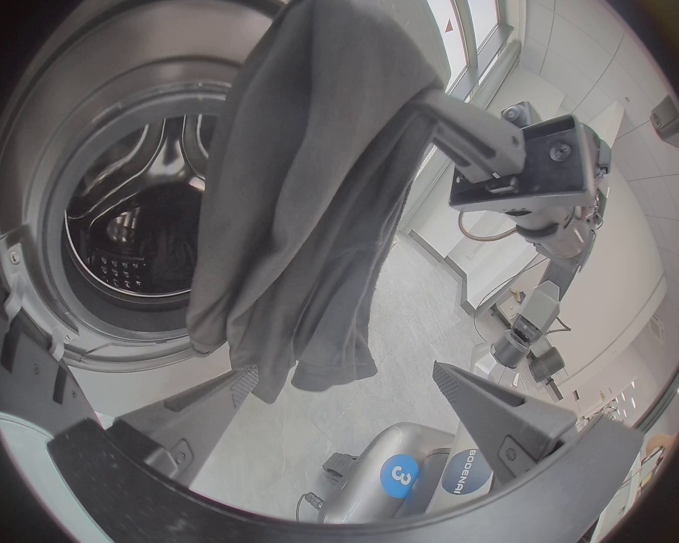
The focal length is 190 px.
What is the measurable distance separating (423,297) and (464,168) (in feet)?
4.702

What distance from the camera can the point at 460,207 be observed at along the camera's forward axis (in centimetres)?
13.5

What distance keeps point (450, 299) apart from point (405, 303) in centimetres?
75.4

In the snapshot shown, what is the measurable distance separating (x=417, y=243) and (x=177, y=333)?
250.9 cm

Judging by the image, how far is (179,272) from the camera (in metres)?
0.283

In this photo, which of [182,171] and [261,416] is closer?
[182,171]

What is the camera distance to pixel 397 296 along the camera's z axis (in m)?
1.212

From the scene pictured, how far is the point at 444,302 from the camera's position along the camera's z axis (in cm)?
150.7

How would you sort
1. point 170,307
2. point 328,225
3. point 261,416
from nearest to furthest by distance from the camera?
1. point 328,225
2. point 170,307
3. point 261,416

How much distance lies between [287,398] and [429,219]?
2265 millimetres

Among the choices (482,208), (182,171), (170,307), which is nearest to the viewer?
(482,208)

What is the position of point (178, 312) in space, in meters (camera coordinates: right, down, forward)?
(-0.262, 0.067, 0.240)

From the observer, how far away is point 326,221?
0.094 meters

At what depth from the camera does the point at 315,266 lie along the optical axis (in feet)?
0.342

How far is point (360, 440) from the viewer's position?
488 mm

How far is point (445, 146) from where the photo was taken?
3.42 inches

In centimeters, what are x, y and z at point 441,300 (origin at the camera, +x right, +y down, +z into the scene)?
(89.8, 25.5, 151.3)

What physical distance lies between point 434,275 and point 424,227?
2.232 ft

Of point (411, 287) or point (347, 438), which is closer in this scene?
point (347, 438)

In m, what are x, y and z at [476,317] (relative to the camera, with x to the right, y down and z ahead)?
(1.353, 0.453, 1.565)

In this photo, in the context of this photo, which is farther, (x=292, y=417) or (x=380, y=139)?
(x=292, y=417)

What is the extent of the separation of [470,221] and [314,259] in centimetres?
240.8

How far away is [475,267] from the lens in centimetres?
204.9
